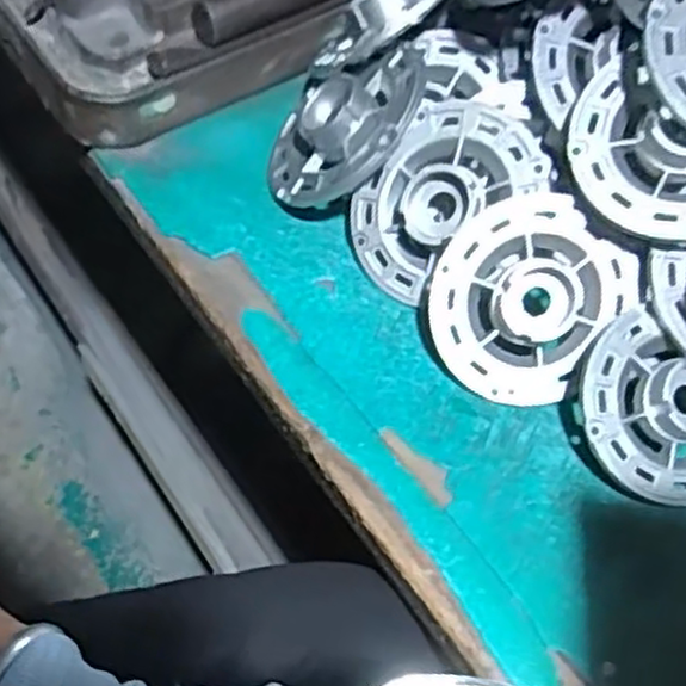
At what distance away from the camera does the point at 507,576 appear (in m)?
0.45

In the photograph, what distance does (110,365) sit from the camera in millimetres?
1064

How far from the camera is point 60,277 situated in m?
1.14

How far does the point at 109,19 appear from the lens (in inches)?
23.79

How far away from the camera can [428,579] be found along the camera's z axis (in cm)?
45.1

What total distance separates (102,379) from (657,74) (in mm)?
737

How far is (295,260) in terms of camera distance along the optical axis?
1.845 ft

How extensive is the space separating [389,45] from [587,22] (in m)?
0.11

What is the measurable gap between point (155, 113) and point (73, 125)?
0.184ft

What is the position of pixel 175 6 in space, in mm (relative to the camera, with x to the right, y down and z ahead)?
(-110, -204, 591)

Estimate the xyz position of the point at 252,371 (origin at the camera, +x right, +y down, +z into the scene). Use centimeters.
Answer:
(-5.6, 1.9, 52.0)

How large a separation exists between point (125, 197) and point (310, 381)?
190mm

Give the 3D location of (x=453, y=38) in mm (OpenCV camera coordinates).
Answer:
(61, -174, 590)

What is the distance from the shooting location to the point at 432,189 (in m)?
0.54

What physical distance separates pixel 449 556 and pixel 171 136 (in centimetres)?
34.1

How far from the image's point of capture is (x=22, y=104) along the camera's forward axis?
4.820ft

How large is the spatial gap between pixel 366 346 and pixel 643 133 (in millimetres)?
175

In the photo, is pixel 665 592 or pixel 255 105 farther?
pixel 255 105

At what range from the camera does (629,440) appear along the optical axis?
1.588 ft
